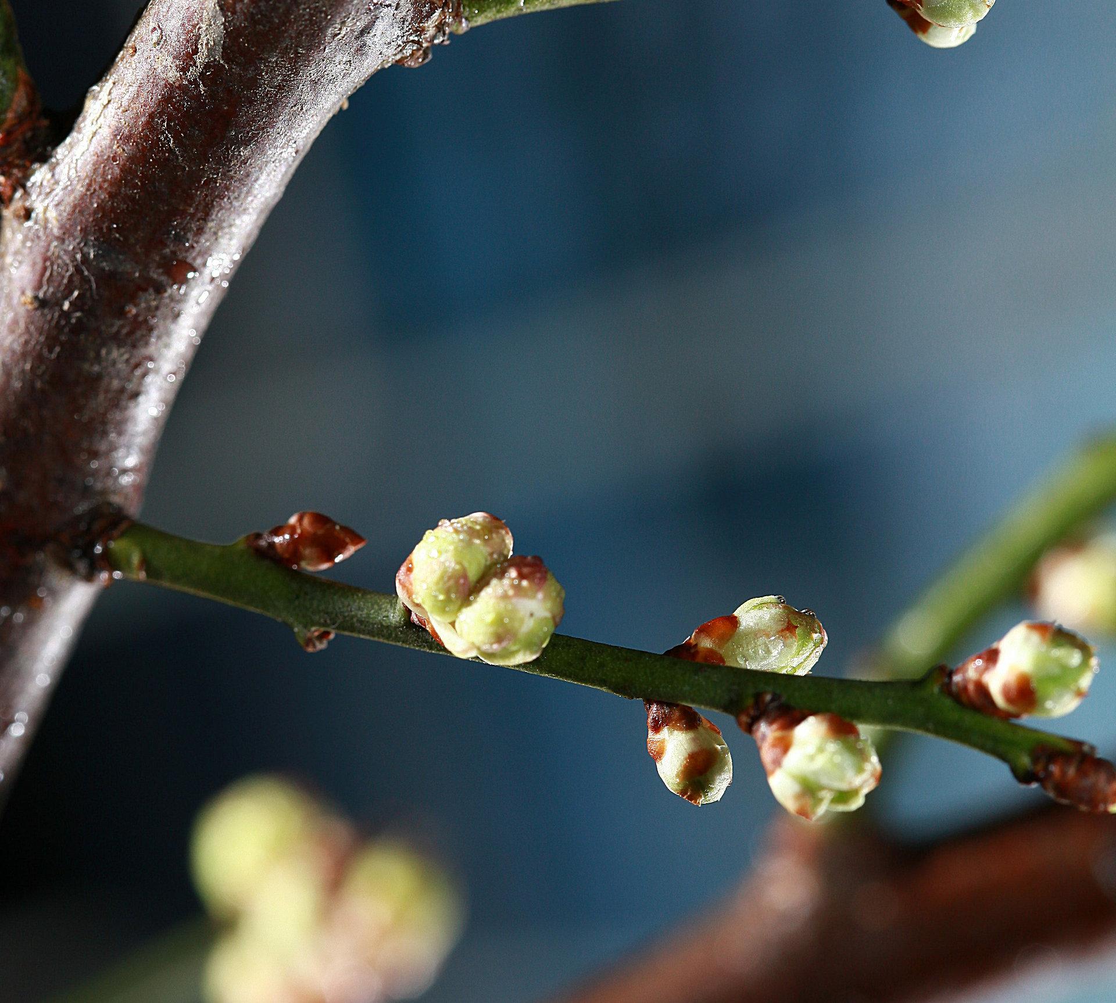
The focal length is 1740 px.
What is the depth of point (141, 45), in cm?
7.8
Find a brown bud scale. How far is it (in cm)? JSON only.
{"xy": [308, 543], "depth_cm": 8.2}
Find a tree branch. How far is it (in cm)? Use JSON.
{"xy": [568, 657], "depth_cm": 7.5}
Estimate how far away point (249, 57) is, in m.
0.075
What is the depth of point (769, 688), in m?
0.075
